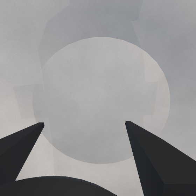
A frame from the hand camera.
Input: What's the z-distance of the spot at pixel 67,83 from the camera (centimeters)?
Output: The camera is 13.7 cm from the spot at pixel 67,83.
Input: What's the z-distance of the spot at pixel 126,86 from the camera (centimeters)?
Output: The camera is 13.7 cm from the spot at pixel 126,86.
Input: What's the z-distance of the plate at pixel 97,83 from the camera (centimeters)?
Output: The camera is 13.7 cm from the plate at pixel 97,83.
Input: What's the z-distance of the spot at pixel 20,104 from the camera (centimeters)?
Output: The camera is 14.2 cm from the spot at pixel 20,104.
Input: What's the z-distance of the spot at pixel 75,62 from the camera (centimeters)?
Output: The camera is 13.0 cm from the spot at pixel 75,62.
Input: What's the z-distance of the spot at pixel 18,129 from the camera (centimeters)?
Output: The camera is 15.0 cm from the spot at pixel 18,129.
